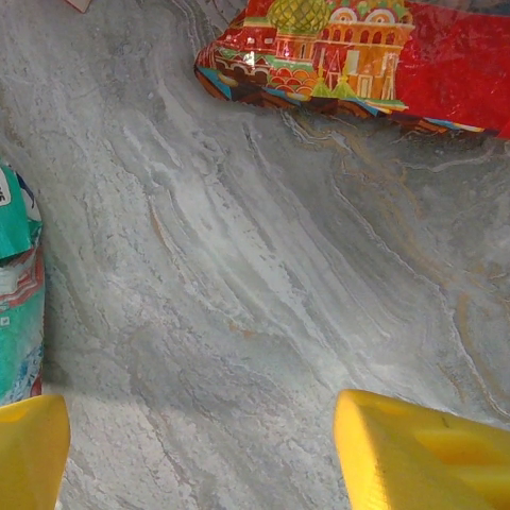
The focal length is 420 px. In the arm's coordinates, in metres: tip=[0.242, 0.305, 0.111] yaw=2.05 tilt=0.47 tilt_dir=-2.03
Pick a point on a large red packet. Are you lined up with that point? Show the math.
Large red packet: at (432, 68)
Where the gripper would land: (262, 321)
Error right in the image: about 0.058 m
Error up in the image: about 0.087 m
Image right, in the arm's axes = (cos(yaw), sin(yaw)) = (cos(2.05), sin(2.05)) = (-0.461, 0.887)
Image up, in the arm's axes = (-sin(yaw), cos(yaw)) = (-0.887, -0.461)
Move = error right * image right + error up * image up = 0.058 * (-0.461, 0.887) + 0.087 * (-0.887, -0.461) = (-0.104, 0.011) m
Target = tip + move = (0.242, 0.305) + (-0.104, 0.011) = (0.138, 0.316) m
Distance to move = sqrt((-0.104)^2 + 0.011^2) = 0.105 m
Lined up (within 0.02 m)? 0.105 >= 0.02, so no
